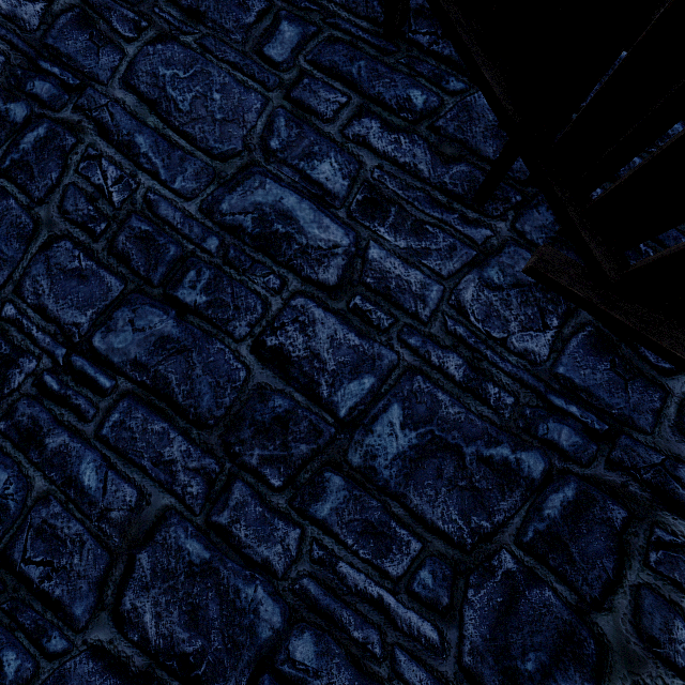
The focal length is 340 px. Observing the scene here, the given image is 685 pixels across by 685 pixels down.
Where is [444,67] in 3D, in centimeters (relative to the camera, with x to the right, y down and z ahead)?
(77, -207, 258)

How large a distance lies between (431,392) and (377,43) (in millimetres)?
2682

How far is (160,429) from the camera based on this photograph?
2398 millimetres

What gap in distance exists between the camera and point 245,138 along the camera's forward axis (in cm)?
261

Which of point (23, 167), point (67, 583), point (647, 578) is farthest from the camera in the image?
point (23, 167)

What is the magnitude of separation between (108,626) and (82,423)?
1352 millimetres

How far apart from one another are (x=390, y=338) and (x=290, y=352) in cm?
70

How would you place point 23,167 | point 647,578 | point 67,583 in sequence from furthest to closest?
1. point 23,167
2. point 67,583
3. point 647,578

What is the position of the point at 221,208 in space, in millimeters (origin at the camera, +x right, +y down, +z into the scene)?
(-908, -1003, 2559)

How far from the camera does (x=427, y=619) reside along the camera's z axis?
2166mm

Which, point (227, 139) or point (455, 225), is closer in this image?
point (455, 225)

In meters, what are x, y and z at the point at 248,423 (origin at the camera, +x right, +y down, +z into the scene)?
(-0.65, 0.56, 2.37)

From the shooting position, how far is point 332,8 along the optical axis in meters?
2.70

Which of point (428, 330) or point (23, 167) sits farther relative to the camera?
point (23, 167)

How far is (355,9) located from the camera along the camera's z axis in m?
2.68

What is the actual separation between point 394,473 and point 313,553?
75 cm

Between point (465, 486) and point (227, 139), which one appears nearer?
point (465, 486)

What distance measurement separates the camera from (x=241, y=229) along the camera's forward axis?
253cm

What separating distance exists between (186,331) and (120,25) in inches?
103

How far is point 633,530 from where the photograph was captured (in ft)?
6.73

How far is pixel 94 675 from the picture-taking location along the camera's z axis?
224 cm

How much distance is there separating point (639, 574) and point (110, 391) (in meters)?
3.50

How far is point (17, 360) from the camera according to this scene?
99.0 inches
